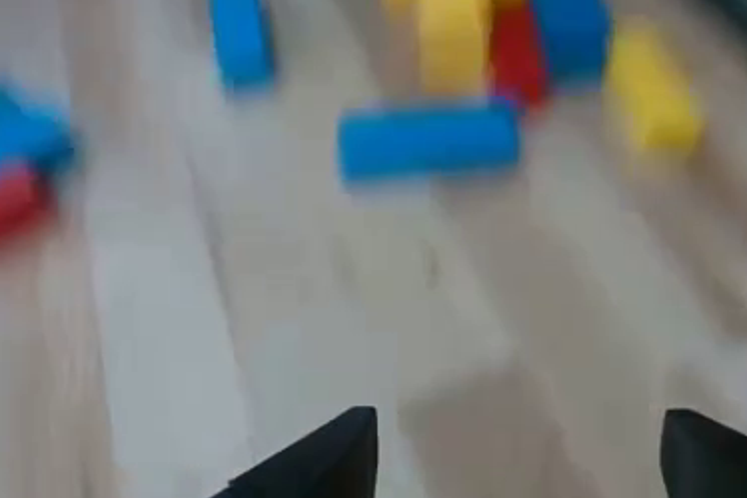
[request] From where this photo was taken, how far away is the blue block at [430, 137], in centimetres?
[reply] The camera is 26.7 cm from the blue block at [430, 137].
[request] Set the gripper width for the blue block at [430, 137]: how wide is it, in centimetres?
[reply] That'd be about 2.8 cm.
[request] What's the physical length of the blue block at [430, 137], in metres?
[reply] Maybe 0.075 m.
